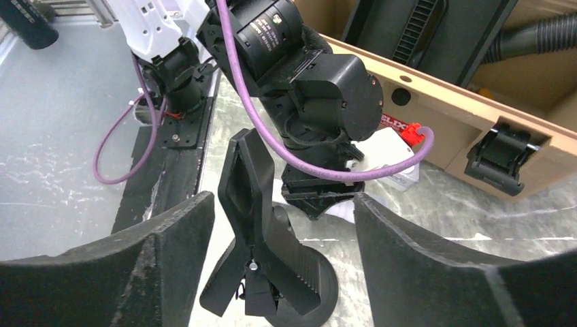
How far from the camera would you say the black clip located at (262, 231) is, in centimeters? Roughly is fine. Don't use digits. eleven centimetres
